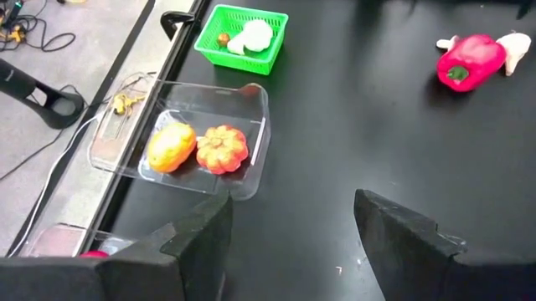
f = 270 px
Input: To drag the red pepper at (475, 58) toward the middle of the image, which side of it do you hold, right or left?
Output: left
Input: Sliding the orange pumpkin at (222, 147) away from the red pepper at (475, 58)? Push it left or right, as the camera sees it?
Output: left
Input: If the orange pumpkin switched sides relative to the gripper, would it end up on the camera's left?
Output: no
